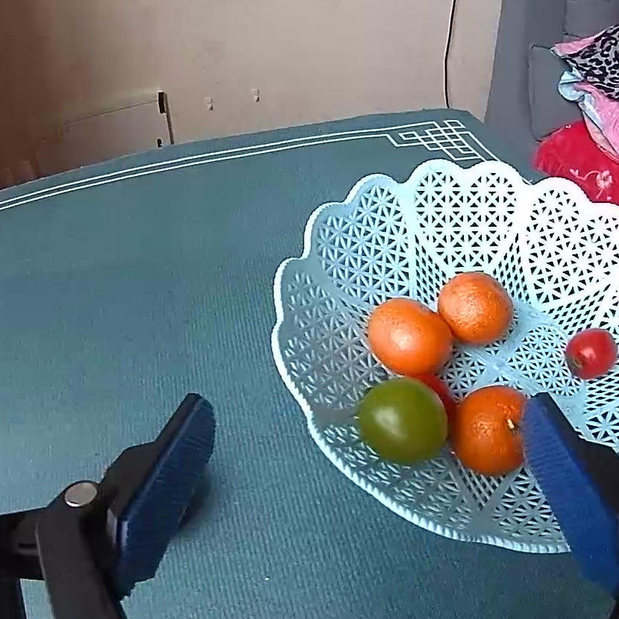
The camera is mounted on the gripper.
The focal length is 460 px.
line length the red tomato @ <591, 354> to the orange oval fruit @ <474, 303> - 6.9 cm
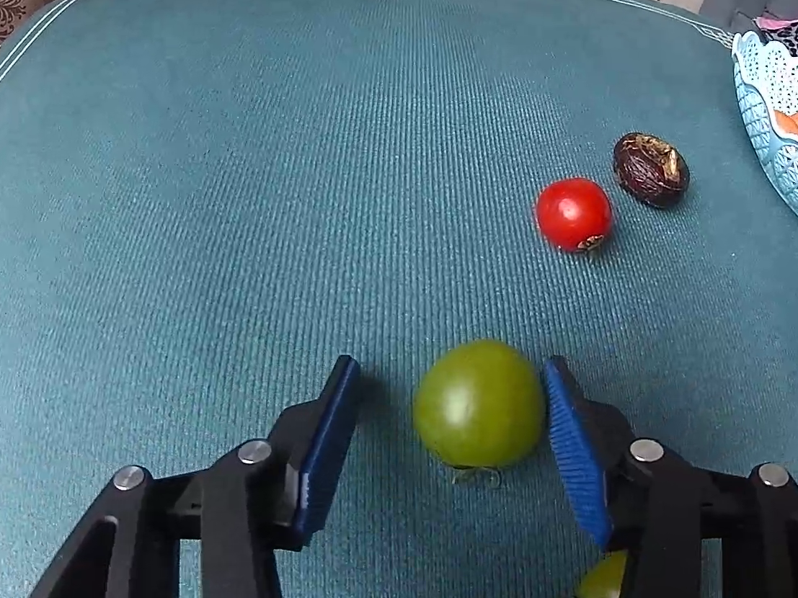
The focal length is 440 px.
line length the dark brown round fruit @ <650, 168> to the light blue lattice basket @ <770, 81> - 22.6 cm
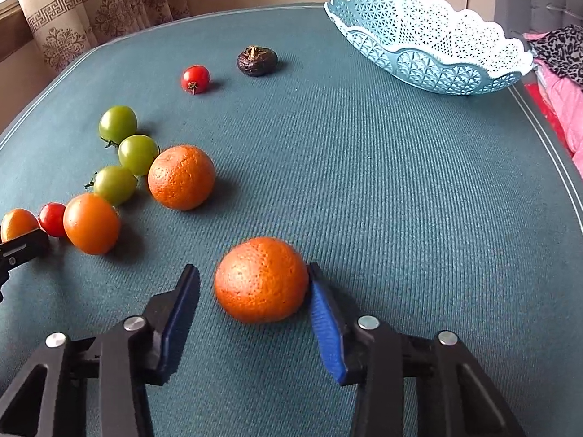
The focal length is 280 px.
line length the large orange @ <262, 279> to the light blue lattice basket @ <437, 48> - 33.6 cm
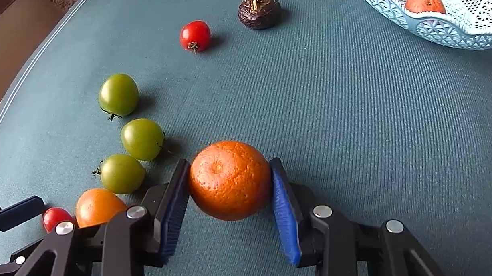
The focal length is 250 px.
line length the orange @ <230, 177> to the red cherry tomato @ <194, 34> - 14.7 cm
